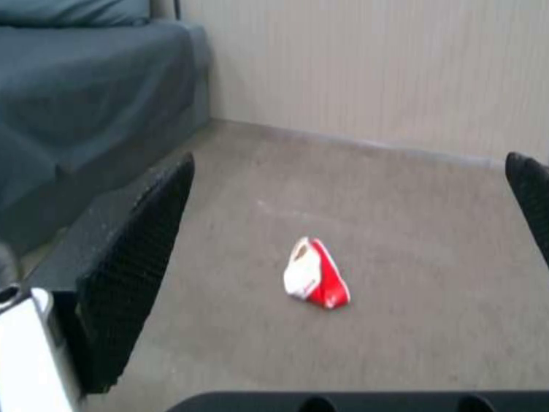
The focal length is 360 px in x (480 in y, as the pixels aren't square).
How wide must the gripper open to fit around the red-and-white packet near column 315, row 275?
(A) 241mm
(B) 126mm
(B)

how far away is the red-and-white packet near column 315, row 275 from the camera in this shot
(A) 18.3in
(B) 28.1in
(B)

